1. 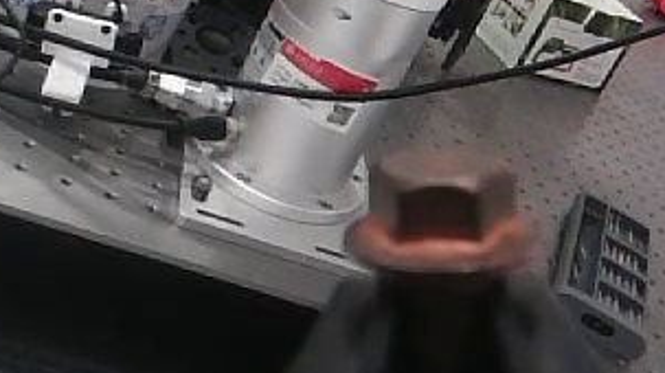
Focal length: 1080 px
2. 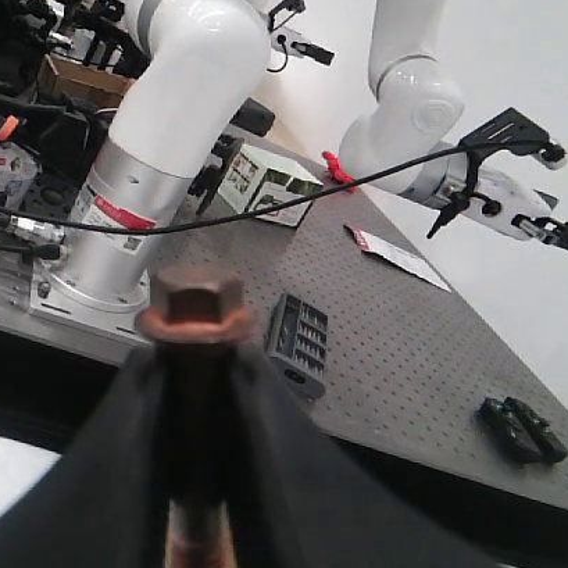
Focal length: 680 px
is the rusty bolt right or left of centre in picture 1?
right

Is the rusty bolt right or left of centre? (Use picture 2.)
left

